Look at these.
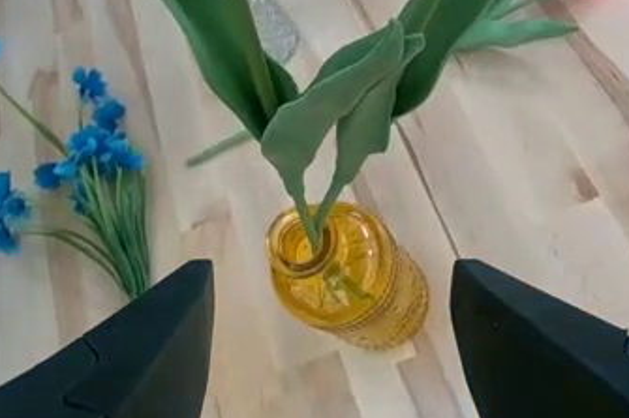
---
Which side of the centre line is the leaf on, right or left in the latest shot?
Right
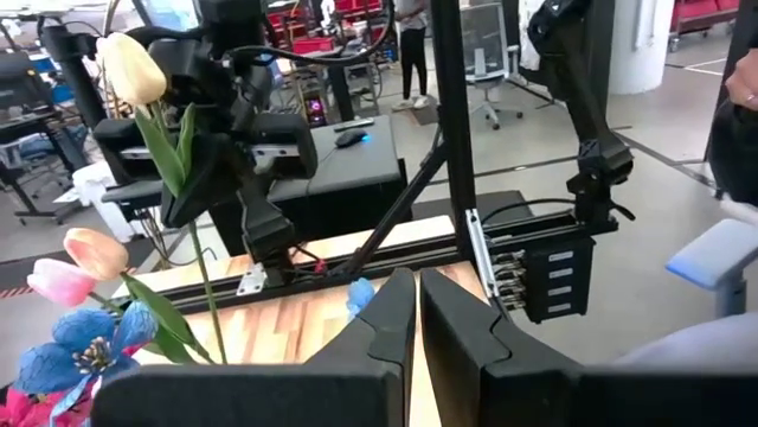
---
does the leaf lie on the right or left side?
Left
